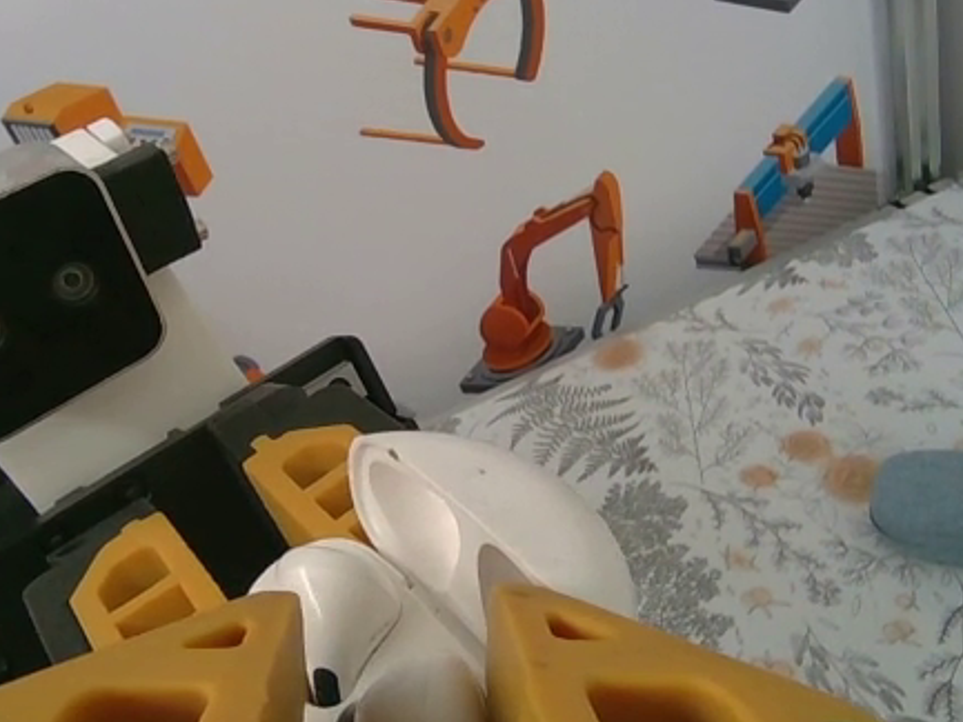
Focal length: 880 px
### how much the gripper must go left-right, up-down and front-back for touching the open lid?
right 0.9 centimeters, up 0.7 centimeters, forward 1.0 centimeters

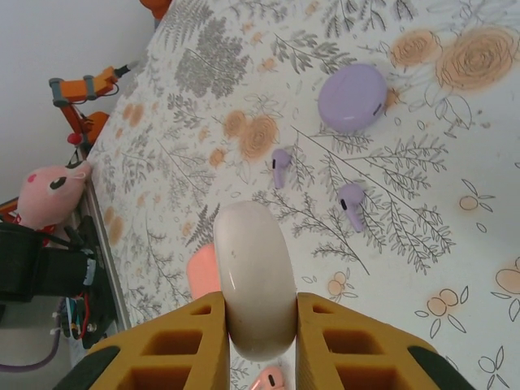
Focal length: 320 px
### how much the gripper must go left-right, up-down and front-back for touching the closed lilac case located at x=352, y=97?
right 6.2 centimeters, up 3.5 centimeters, forward 15.5 centimeters

